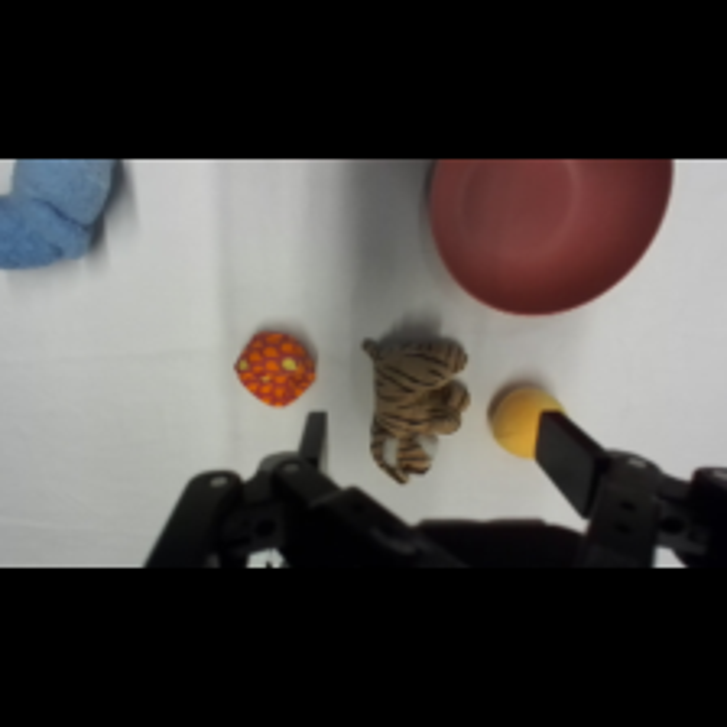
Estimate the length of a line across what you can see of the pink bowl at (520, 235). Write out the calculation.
Real span ≈ 16.0 cm
Edges: (436, 236), (653, 236)
Span in the image = 653 - 436 = 217 px
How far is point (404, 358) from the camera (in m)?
0.334
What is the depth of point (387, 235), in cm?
35.5
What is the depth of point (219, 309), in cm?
37.9
